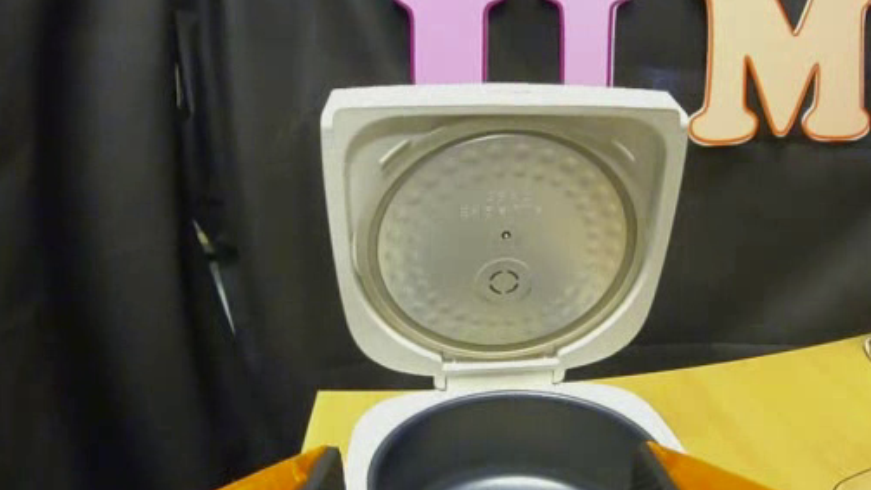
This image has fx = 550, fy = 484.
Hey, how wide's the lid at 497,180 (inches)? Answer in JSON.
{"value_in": 8.7}
